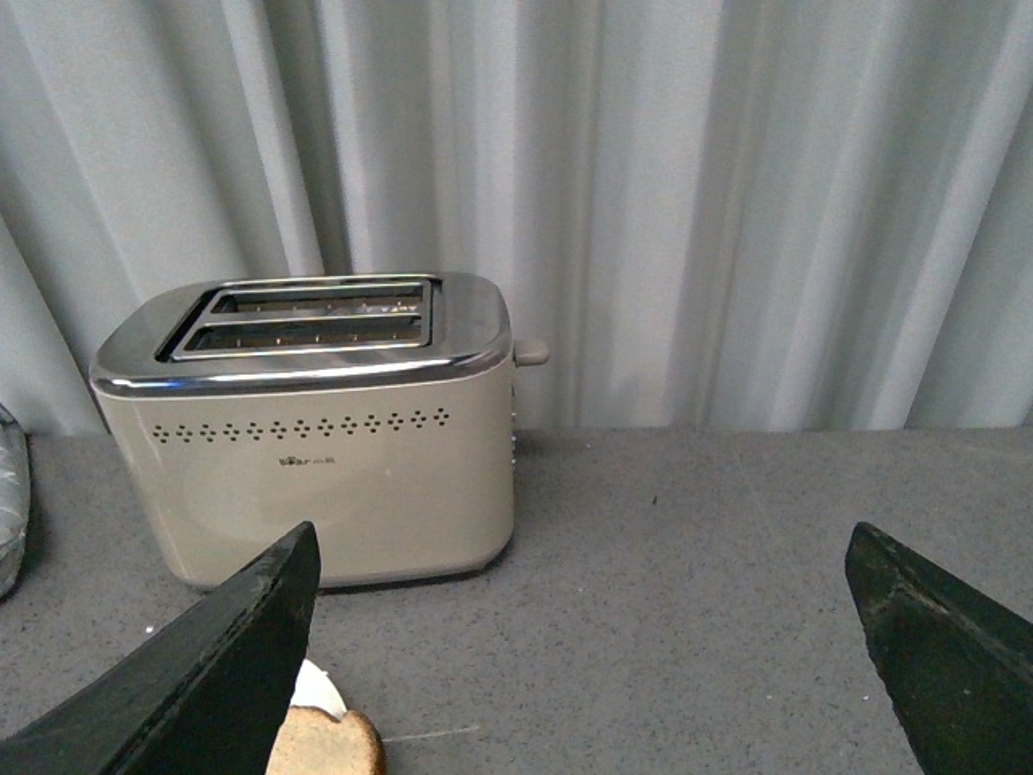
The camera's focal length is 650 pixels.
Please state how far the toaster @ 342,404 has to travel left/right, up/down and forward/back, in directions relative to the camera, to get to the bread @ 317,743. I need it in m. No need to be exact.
Left: 0.00 m / down: 0.17 m / back: 0.03 m.
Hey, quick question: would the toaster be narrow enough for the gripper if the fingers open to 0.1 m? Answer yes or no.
No.
